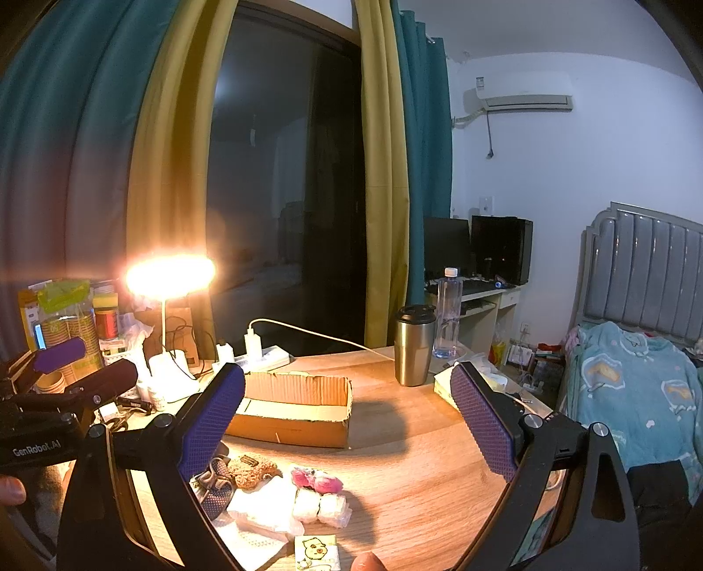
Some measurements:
The breadth of the steel tumbler is about 7.9 cm.
The z-distance from the camera to the box seen at 301,409 is 47.8 cm.
The distance between the lens and the steel tumbler is 51.3 cm.
